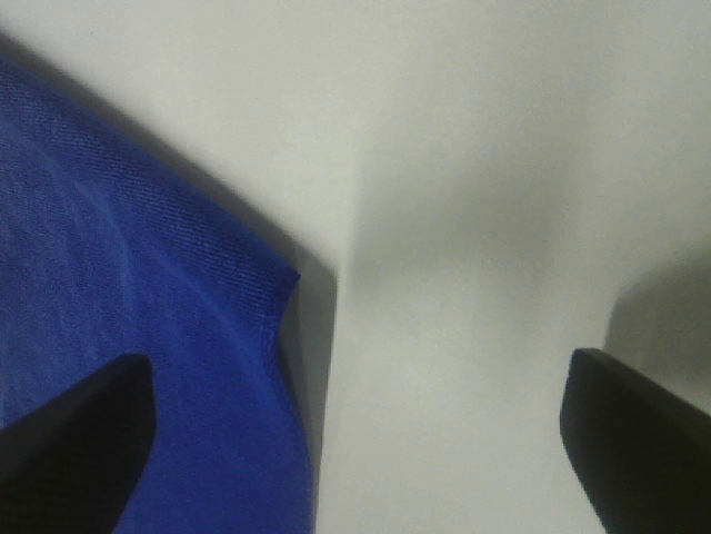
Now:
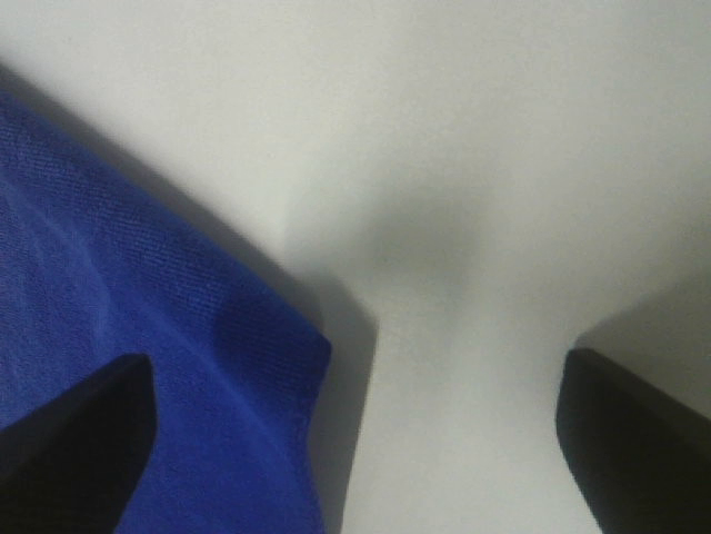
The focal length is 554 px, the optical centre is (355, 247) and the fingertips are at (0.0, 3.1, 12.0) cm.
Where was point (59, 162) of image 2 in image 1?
[82, 133]
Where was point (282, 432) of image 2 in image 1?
[256, 346]
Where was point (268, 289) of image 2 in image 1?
[246, 230]
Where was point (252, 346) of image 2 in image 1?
[231, 275]
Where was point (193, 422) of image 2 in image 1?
[199, 353]
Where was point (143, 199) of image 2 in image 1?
[147, 160]
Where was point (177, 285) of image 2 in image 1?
[173, 228]
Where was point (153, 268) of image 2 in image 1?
[155, 215]
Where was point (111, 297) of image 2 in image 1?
[128, 246]
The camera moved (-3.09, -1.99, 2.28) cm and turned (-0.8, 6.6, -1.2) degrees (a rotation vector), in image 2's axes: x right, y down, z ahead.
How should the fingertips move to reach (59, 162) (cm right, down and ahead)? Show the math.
Same point in image 1: (82, 133)
Lens distortion: small
With the camera's turn undone = (82, 133) rotated by (0.8, -6.6, 1.2) degrees = (-1, 110)
Parallax in x = -1 - 59 = -60 px
Pixels from centre = -1 - 355 = -356 px
Depth = (focal length * move right - pixels from centre * move ahead) / parallax = (554 * (-3.09) - (-356) * 2.28) / (-60) = (-1711.86 - (-811.68)) / (-60) = -900.18 / (-60) = 15.0 cm
Right of the camera = (x - centre x) * depth / focal length = (59 - 355) * 15.0 / 554 = -8.0 cm
Down from the camera = (y - centre y) * depth / focal length = (162 - 247) * 15.0 / 554 = -2.3 cm
Offset = (right, down, depth) - fingertips = (-8.0, -2.3, 15.0) - (0.0, 3.1, 12.0) = (-8.0, -5.4, 3.0) cm
Between the fingers? no
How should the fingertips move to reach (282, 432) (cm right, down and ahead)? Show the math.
Same point in image 1: (256, 346)
Lens distortion: small
With the camera's turn undone = (256, 346) rotated by (0.8, -6.6, 1.2) degrees = (187, 338)
Parallax in x = 187 - 282 = -95 px
Pixels from centre = 187 - 355 = -168 px
Depth = (focal length * move right - pixels from centre * move ahead) / parallax = (554 * (-3.09) - (-168) * 2.28) / (-95) = (-1711.86 - (-383.04)) / (-95) = -1328.82 / (-95) = 14.0 cm
Right of the camera = (x - centre x) * depth / focal length = (282 - 355) * 14.0 / 554 = -1.8 cm
Down from the camera = (y - centre y) * depth / focal length = (432 - 247) * 14.0 / 554 = 4.7 cm
Offset = (right, down, depth) - fingertips = (-1.8, 4.7, 14.0) - (0.0, 3.1, 12.0) = (-1.8, 1.6, 2.0) cm
Between the fingers? no
